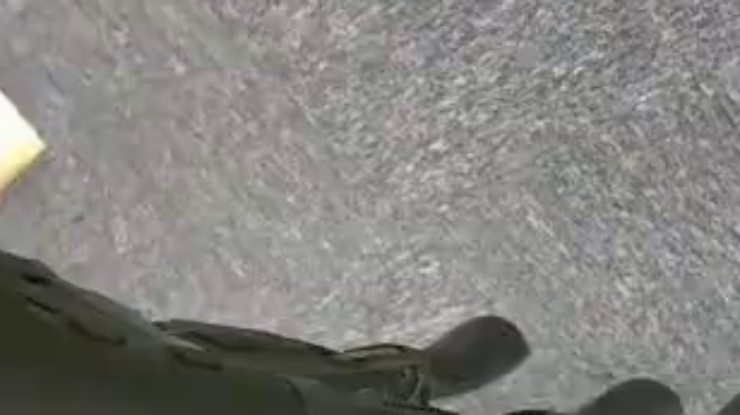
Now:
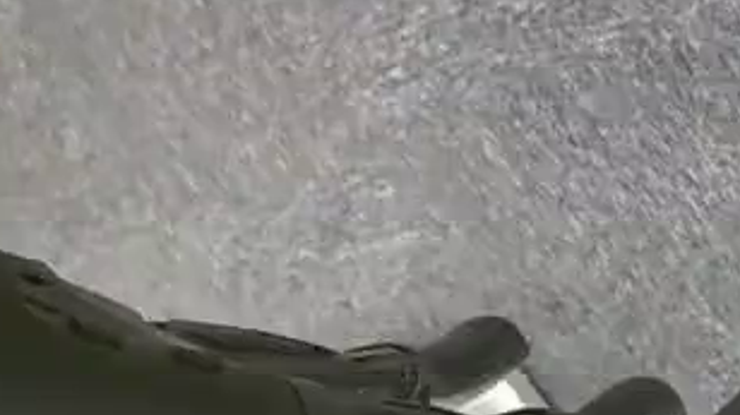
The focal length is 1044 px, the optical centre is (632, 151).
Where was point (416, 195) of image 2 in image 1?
[461, 270]
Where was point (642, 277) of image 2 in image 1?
[694, 342]
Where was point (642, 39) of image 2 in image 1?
[683, 96]
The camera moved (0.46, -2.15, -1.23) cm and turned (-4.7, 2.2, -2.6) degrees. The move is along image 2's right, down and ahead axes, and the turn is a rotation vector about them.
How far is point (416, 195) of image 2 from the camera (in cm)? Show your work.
Same point in image 1: (461, 270)
Lens distortion: small
Corrected for the turn = (461, 270) rotated by (4.7, -2.2, 2.6) degrees = (417, 176)
Shift in y = 176 − 195 = -19 px
Pixels from centre = 176 − 151 = 25 px
Depth = (focal length × move down − pixels from centre × move ahead) / shift = (1044 × (-2.15) − 25 × (-1.23)) / (-19) = (-2244.6 − (-30.75)) / (-19) = -2213.85 / (-19) = 116.5 cm
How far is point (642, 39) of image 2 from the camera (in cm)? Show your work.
Same point in image 1: (683, 96)
Lens distortion: small
Corrected for the turn = (683, 96) rotated by (4.7, -2.2, 2.6) degrees = (648, 11)
Shift in y = 11 − 39 = -28 px
Pixels from centre = 11 − 151 = -140 px
Depth = (focal length × move down − pixels from centre × move ahead) / shift = (1044 × (-2.15) − (-140) × (-1.23)) / (-28) = (-2244.6 − 172.2) / (-28) = -2416.8 / (-28) = 86.3 cm
